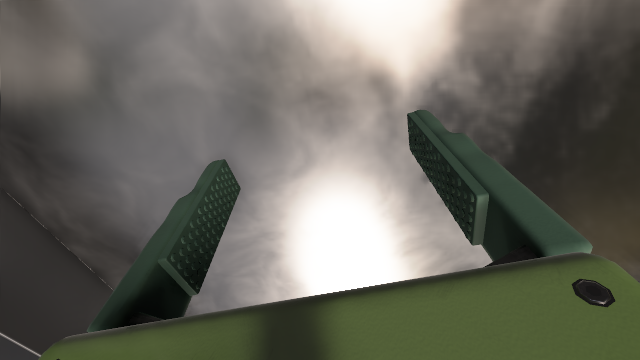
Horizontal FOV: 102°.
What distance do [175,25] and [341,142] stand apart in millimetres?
115

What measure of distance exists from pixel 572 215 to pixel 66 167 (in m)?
0.399

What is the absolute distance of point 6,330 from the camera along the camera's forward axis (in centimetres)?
18.5

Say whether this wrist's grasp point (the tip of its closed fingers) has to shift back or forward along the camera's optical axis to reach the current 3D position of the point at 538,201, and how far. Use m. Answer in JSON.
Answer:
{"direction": "back", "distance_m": 0.078}

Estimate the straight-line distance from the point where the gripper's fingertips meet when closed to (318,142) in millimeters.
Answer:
34

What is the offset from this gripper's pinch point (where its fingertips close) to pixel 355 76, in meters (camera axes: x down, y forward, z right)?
(-0.047, 0.009, 0.023)

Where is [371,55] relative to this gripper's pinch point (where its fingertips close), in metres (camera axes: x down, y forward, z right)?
(-0.056, 0.002, 0.031)

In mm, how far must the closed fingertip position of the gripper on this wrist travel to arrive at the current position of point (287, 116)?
39

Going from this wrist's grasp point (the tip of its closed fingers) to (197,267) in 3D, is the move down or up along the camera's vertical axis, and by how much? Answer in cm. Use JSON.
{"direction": "down", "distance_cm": 4.9}

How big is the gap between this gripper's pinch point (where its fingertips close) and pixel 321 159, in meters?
0.040

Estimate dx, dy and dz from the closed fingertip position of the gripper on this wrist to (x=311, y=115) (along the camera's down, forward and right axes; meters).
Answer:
(-0.027, 0.022, -0.004)

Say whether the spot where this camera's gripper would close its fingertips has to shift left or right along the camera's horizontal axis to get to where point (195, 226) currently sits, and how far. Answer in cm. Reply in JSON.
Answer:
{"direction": "left", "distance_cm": 5.0}

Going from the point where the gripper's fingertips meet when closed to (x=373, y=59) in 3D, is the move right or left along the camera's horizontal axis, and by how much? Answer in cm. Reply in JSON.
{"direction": "right", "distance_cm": 3.2}

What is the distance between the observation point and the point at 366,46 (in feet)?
0.476

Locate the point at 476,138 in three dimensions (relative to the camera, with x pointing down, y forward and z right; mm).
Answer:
(-28, 178, 107)

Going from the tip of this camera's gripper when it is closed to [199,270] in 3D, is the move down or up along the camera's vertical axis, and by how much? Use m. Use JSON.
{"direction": "down", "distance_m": 0.051}

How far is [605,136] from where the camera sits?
17.8 cm

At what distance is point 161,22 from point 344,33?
9.8cm

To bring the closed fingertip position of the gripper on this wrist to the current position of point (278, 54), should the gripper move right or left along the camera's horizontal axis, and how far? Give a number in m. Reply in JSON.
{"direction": "left", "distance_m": 0.022}

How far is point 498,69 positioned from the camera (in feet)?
0.501
